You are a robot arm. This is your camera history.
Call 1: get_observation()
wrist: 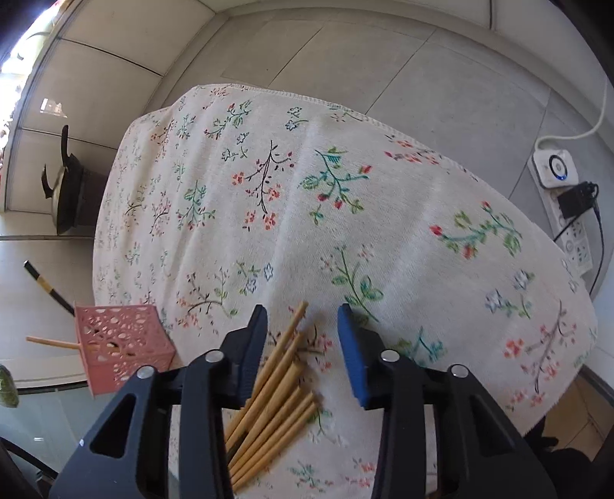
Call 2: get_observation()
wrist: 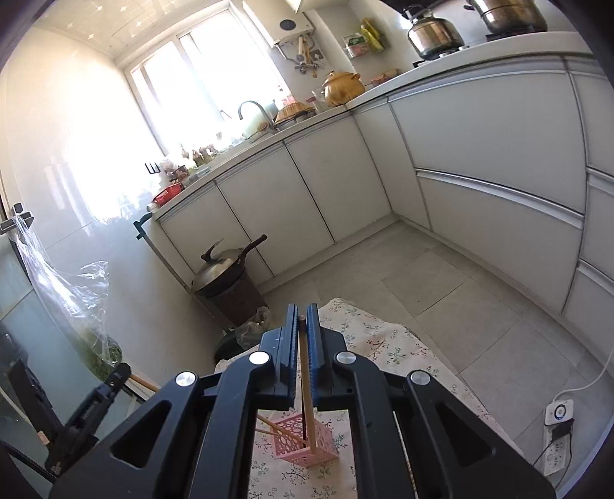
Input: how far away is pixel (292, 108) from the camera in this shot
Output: Estimated at 1210mm.
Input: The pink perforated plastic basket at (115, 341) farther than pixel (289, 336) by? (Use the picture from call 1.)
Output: It's 22mm deeper.
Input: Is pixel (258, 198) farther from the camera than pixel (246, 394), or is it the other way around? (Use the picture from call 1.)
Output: Probably pixel (258, 198).
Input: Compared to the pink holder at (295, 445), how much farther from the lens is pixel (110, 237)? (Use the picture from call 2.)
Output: Close to 393mm.
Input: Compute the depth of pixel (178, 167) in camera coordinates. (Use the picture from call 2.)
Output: The camera is 1545mm from pixel (178, 167).
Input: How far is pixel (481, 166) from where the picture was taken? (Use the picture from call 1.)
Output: Approximately 286mm.
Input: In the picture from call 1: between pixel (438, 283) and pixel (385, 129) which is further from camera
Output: Pixel (385, 129) is farther.
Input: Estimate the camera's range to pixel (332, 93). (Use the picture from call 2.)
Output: It's roughly 1020mm from the lens.
